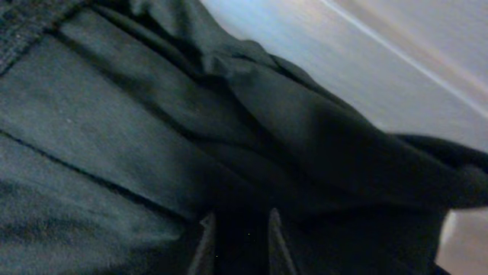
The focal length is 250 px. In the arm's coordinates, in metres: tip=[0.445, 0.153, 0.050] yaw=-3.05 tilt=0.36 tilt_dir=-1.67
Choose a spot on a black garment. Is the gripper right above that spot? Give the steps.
Black garment: pixel (168, 127)
Going straight down, the gripper lands at: (237, 202)
Offset right in the image ≈ -0.035 m
Offset up in the image ≈ 0.037 m
Image right, in the arm's axes = (cos(yaw), sin(yaw)) = (cos(-3.05), sin(-3.05)) = (-0.996, -0.091)
Image up, in the arm's axes = (-sin(yaw), cos(yaw)) = (0.091, -0.996)
Move = offset right × image right + offset up × image up = -0.035 × (-0.996, -0.091) + 0.037 × (0.091, -0.996) = (0.038, -0.034) m
Target = tip + move = (0.445, 0.153) + (0.038, -0.034) = (0.483, 0.119) m
Length of the move = √(0.038² + (-0.034)²) = 0.051 m
Lined up (within 0.02 m)? 0.051 ≥ 0.02, so no
